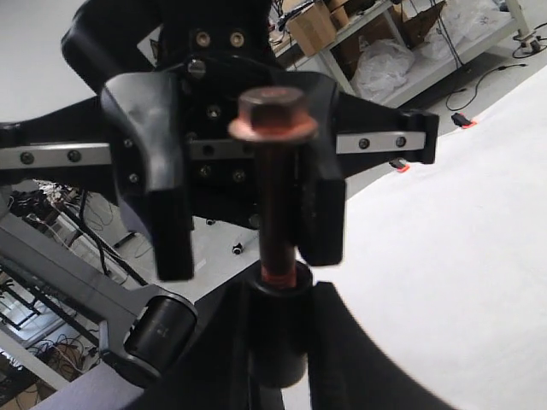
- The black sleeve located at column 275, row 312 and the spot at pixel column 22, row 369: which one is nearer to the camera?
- the black sleeve located at column 275, row 312
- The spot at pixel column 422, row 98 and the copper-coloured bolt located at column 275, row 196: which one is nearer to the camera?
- the copper-coloured bolt located at column 275, row 196
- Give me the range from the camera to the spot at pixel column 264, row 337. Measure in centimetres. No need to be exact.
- 11cm
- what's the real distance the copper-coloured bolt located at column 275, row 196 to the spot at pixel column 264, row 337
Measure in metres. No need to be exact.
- 0.04m
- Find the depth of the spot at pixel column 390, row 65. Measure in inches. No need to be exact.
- 103in
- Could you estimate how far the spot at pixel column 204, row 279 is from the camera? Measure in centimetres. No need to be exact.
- 267cm
